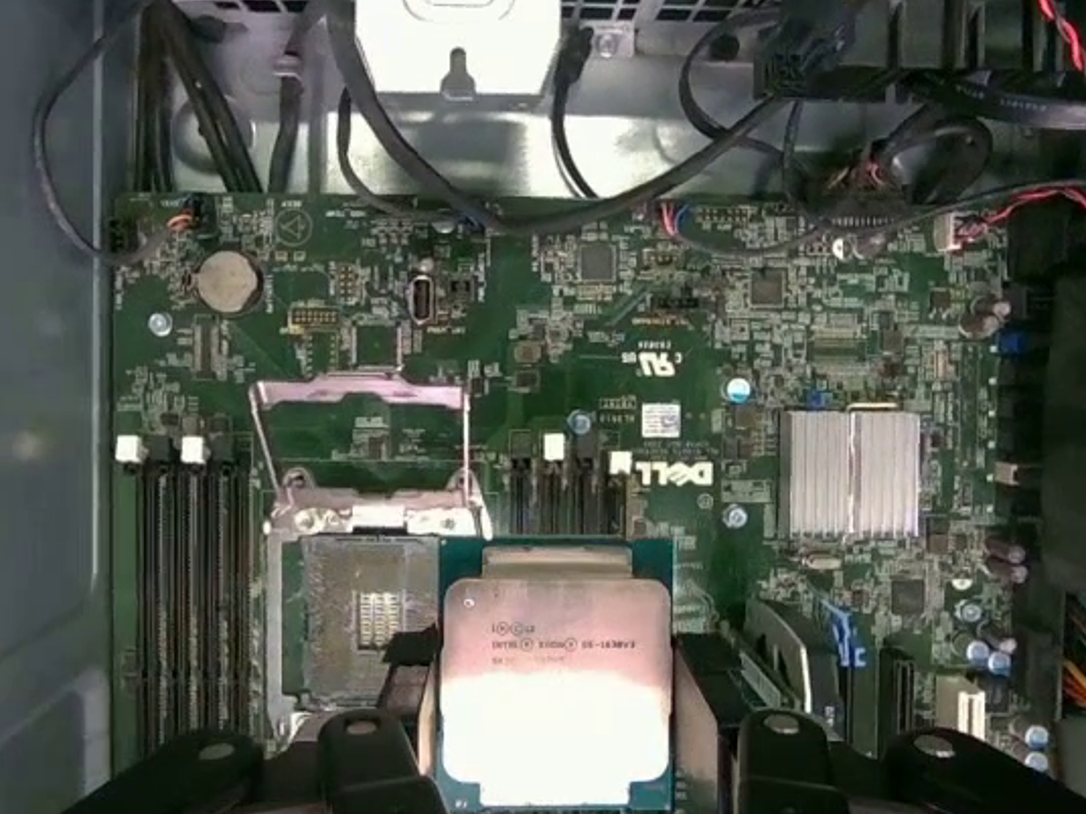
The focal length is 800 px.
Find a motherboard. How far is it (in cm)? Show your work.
Location: (779, 416)
Endpoints: (113, 481), (991, 471)
Apparent size = sqrt((991 - 113)^2 + (481 - 471)^2) = 878 px
Real size ≈ 30.2 cm
Depth = focal length * real size / apparent size = 800 * 30.2 / 878 = 27.5 cm
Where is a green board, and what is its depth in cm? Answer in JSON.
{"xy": [610, 324], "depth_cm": 27.5}
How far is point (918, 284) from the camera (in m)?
0.277
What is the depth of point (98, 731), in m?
0.269
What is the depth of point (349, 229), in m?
0.272
